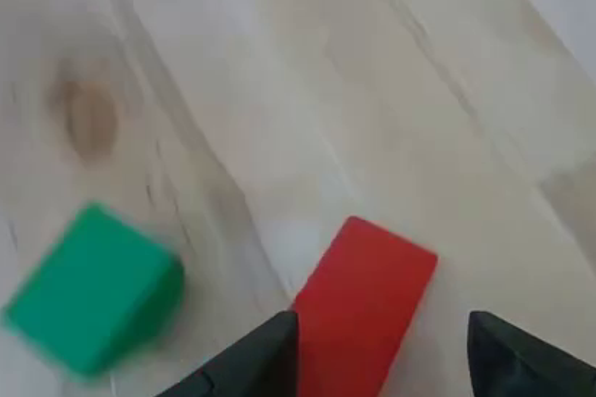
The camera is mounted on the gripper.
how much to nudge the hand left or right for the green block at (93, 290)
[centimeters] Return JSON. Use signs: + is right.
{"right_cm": -7.2}
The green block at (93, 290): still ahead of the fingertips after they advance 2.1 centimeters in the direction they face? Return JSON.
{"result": false}
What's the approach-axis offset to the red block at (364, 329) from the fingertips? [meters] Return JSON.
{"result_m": 0.017}
